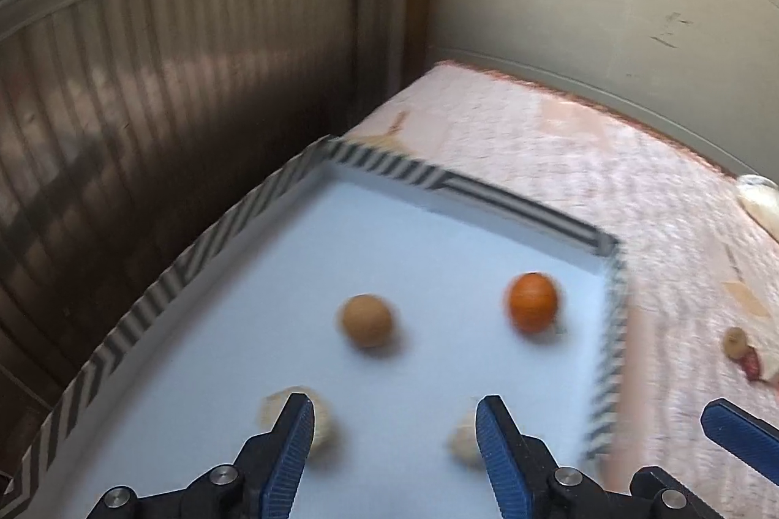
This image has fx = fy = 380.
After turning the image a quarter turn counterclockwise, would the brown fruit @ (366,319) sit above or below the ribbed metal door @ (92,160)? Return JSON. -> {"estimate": "above"}
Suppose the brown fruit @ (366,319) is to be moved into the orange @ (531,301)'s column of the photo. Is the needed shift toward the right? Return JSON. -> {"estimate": "yes"}
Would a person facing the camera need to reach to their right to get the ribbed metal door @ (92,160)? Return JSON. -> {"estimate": "yes"}
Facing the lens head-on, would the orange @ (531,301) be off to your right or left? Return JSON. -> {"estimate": "left"}
